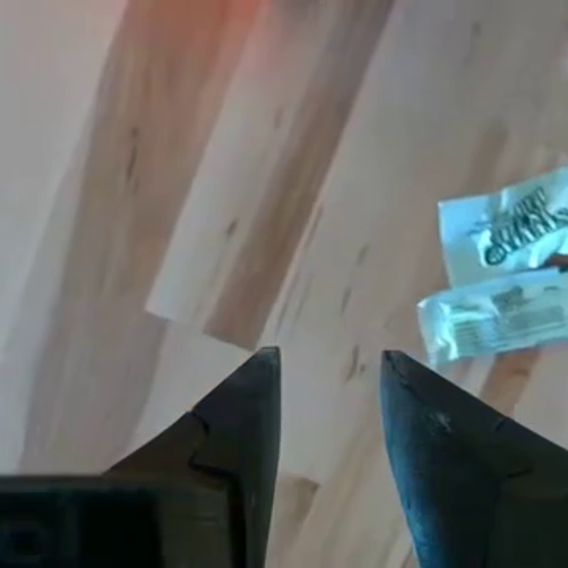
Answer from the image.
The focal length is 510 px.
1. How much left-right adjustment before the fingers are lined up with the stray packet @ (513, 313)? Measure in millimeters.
74 mm right
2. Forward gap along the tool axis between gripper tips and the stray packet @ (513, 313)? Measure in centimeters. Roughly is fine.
approximately 8 cm
